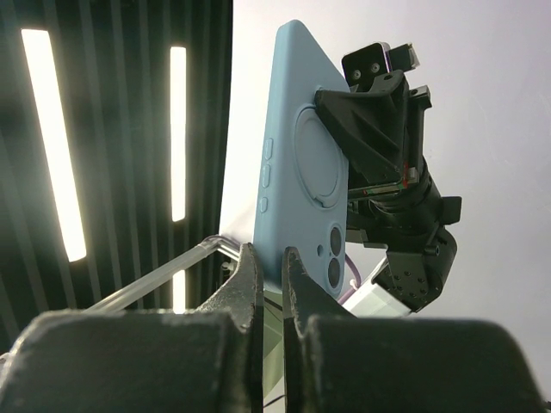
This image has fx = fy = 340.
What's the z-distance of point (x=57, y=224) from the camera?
1792 millimeters
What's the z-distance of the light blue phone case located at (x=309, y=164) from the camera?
173 millimeters
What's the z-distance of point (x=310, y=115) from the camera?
182 millimeters
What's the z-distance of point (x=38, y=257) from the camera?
1772 millimeters
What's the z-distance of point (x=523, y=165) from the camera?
555 millimeters
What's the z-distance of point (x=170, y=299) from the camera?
2902 millimeters
